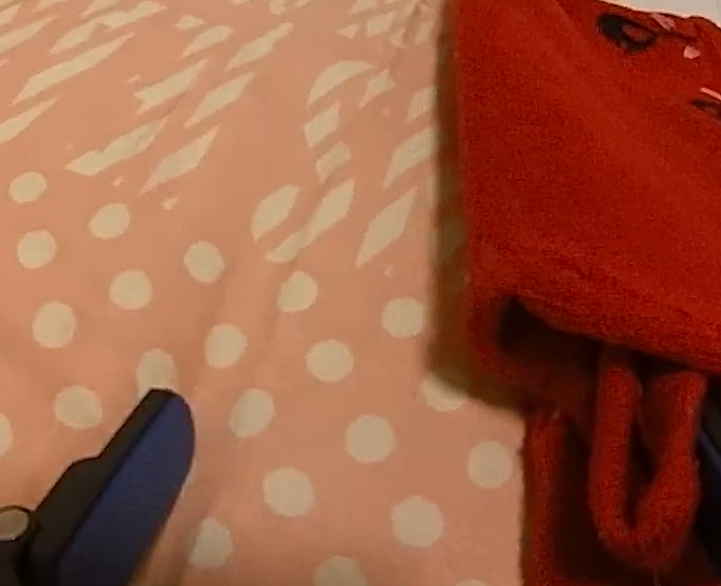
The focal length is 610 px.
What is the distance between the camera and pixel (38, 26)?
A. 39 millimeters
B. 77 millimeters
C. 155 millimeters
C
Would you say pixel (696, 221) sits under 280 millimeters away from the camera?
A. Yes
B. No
A
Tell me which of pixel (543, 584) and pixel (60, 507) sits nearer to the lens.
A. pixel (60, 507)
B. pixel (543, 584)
A
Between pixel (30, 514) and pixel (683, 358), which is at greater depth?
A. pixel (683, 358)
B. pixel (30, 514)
A
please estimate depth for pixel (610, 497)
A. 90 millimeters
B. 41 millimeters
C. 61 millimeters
A
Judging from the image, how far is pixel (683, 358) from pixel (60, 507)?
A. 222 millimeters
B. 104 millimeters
B
